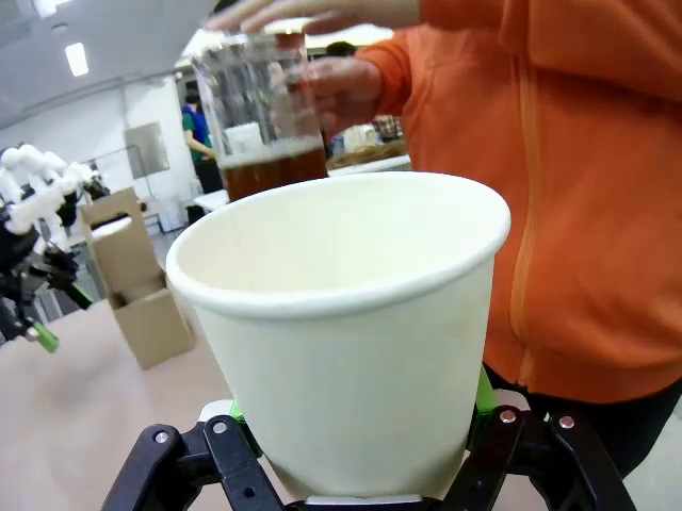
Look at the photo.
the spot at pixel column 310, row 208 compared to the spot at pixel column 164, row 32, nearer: spot at pixel column 310, row 208
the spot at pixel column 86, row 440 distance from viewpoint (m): 0.33
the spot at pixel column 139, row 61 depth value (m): 4.39
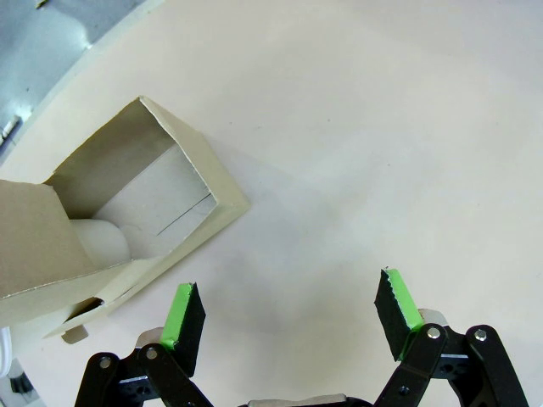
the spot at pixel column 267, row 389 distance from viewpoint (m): 0.23
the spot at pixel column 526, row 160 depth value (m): 0.21
